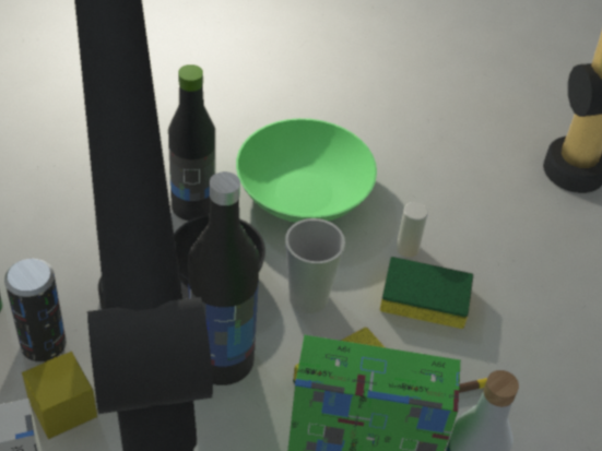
Please tell me the depth of the bottle @ (x=191, y=147) as seen from the camera.
=> Maybe 126cm.
Does the bowl @ (x=306, y=169) lie beyond 220cm of the camera?
=> no
From the camera, how far is the block @ (x=60, y=394)?
=> Looks like 110cm.
In this picture, how far from the camera is the cylinder @ (x=412, y=229)?
=> It's 130cm away.
What's the distance to point (x=276, y=177) from the camera position?
=> 142cm.
Using depth, how far is the bowl @ (x=306, y=169) from the bottle @ (x=191, y=147)?
=> About 23cm.
